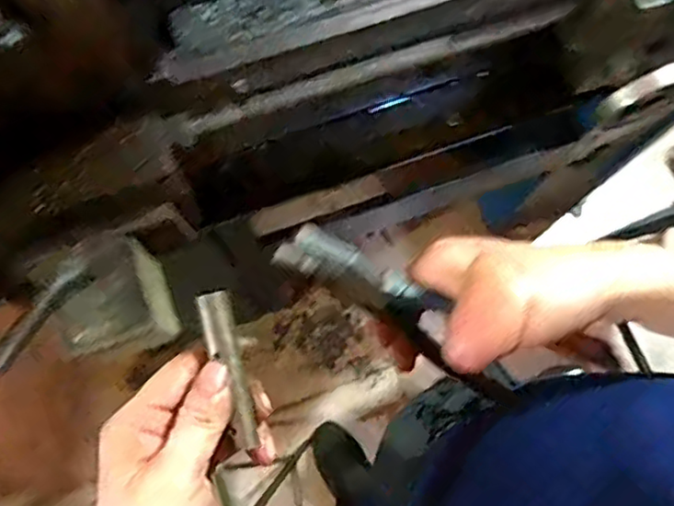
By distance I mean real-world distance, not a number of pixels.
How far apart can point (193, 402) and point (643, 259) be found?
23.1cm

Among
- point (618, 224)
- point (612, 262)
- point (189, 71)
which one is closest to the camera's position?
point (612, 262)

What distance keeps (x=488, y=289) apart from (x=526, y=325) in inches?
0.98

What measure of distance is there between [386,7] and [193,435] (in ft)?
1.293

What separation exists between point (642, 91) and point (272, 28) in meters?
0.323

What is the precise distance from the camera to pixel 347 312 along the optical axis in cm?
135.1

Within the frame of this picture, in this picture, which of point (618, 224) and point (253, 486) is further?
point (618, 224)

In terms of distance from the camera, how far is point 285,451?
1.326 m

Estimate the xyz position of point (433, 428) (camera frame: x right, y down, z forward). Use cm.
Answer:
(7.4, 13.4, 50.5)

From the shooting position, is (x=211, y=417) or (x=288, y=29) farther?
(x=288, y=29)

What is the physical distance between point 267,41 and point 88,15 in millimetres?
158

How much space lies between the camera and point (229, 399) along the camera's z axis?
0.303 m

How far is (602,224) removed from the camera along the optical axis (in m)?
1.489

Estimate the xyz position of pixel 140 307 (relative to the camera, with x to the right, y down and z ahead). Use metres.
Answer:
(-0.160, 0.045, 0.536)

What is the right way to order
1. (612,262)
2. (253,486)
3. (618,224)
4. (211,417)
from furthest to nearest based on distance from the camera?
(618,224)
(253,486)
(612,262)
(211,417)

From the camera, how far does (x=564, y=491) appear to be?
31.1 cm

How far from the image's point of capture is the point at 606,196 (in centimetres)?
145.0

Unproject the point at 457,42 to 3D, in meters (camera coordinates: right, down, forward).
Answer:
(0.106, -0.185, 0.581)

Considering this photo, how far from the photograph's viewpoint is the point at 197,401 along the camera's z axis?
29.7 centimetres

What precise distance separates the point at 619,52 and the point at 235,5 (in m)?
0.347

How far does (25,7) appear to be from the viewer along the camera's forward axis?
37.5 centimetres

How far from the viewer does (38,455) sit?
1.349 meters

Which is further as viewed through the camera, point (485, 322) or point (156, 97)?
point (156, 97)
